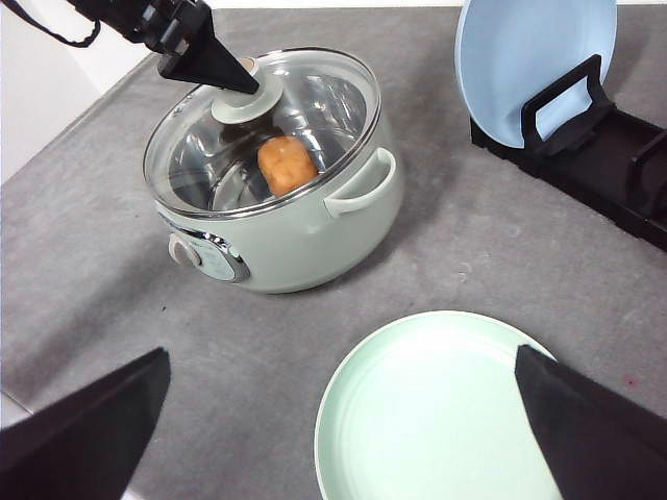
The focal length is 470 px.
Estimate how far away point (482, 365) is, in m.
0.386
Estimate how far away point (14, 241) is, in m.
0.684
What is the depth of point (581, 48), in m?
0.501
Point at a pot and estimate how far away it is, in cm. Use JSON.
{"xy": [303, 233], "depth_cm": 40.3}
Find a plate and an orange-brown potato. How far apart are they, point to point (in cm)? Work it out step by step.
Plate: pixel (439, 417), depth ≈ 37.0 cm
Orange-brown potato: pixel (288, 165), depth ≈ 46.9 cm
Gap across the image ≈ 25.1 cm
Depth gap = 46.9 − 37.0 = 9.9 cm
Total distance = √(gap across the image² + depth gap²) = √(25.1² + 9.9²) = 27.0 cm
